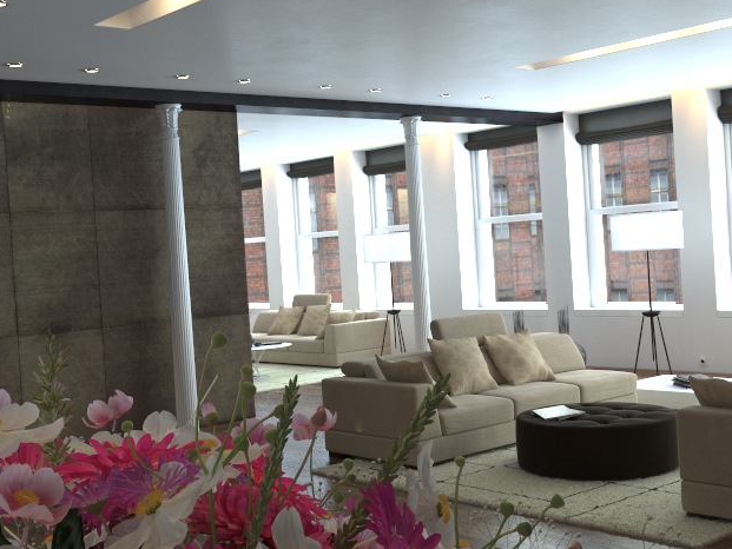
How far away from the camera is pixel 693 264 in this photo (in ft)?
37.0

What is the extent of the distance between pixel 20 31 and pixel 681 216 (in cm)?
678

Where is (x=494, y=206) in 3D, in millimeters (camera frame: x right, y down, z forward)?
(1682, -890, 13791)

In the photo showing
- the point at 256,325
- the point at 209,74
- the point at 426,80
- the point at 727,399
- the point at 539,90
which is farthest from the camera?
the point at 256,325

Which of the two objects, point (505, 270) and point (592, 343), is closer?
point (592, 343)

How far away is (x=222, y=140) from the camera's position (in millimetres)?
9719

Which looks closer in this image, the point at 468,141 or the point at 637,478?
the point at 637,478

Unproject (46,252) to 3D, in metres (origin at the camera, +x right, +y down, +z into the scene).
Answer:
(-2.64, -0.18, 8.54)

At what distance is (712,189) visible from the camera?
1111 centimetres

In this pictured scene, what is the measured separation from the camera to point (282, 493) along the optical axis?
56 centimetres

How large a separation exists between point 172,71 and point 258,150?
6.33 m

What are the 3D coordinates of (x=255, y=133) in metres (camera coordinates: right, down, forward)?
(-1.32, -1.68, 12.42)

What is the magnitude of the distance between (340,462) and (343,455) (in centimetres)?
13

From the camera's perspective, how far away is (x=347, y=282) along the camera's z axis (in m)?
15.5

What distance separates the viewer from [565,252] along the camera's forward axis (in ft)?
41.1

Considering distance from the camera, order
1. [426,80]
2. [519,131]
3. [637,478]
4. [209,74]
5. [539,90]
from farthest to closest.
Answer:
[519,131], [539,90], [426,80], [209,74], [637,478]

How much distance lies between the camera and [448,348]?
803 cm

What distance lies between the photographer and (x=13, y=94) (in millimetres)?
8002

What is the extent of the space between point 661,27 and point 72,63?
4255 millimetres

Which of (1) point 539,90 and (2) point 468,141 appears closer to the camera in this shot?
(1) point 539,90

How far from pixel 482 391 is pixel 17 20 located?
14.0 ft

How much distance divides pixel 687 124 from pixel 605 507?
6.45 meters

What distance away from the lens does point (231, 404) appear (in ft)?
31.9
